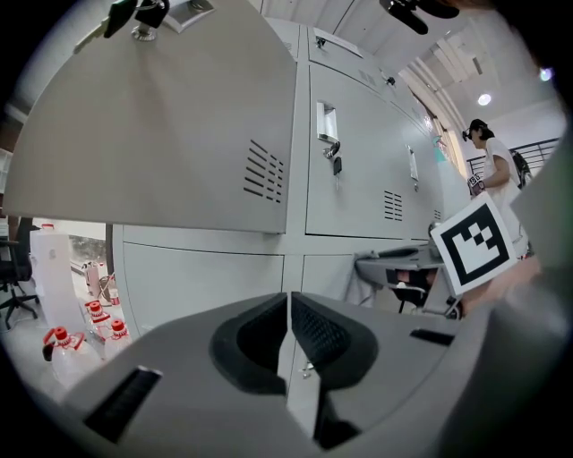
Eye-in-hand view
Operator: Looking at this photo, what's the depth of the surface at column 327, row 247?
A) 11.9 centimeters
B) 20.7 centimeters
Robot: B)
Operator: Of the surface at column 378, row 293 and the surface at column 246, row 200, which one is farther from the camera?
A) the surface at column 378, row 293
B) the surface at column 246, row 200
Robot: A)
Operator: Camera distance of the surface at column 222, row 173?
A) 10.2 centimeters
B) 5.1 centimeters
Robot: A)
